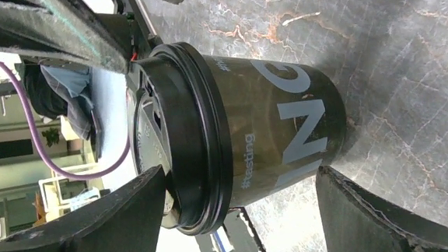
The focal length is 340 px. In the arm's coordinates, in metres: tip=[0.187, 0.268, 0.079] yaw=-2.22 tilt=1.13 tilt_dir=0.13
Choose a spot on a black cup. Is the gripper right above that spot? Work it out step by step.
Black cup: pixel (239, 122)
Spot straight below the gripper: (337, 153)
Offset right in the image: about 0.011 m, after correcting for the viewing angle (in raw pixels, the point is left of the landing spot)
Offset up in the image: about 0.025 m
Image right, in the arm's axes = (cos(yaw), sin(yaw)) = (cos(-2.22), sin(-2.22)) = (-0.605, -0.797)
Image up, in the arm's axes = (-sin(yaw), cos(yaw)) = (0.797, -0.605)
Move = offset right * image right + offset up * image up = 0.011 * (-0.605, -0.797) + 0.025 * (0.797, -0.605) = (0.013, -0.024) m
New position = tip + move = (0.187, 0.268) + (0.013, -0.024) = (0.200, 0.244) m
Length of the move = sqrt(0.013^2 + (-0.024)^2) = 0.027 m
Lined up (within 0.02 m)? 0.027 >= 0.02, so no
